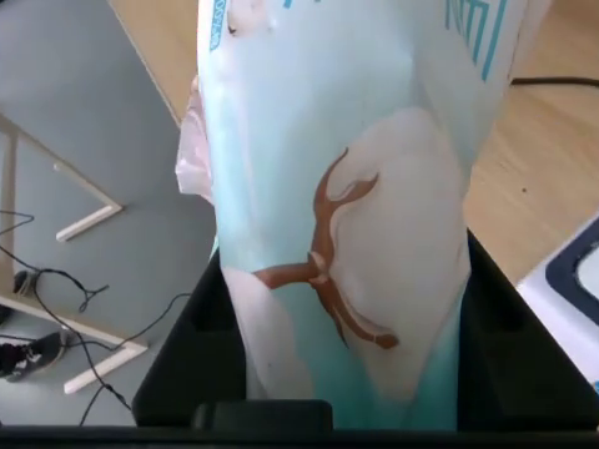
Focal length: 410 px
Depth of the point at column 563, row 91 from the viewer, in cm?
Its depth is about 35 cm.
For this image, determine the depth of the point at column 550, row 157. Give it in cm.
32 cm or so.
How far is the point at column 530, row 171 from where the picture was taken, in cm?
32 cm from the camera.
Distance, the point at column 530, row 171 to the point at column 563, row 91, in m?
Estimated: 0.10 m.
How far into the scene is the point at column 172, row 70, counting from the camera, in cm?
Estimated at 54 cm.
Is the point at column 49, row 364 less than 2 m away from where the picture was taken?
yes
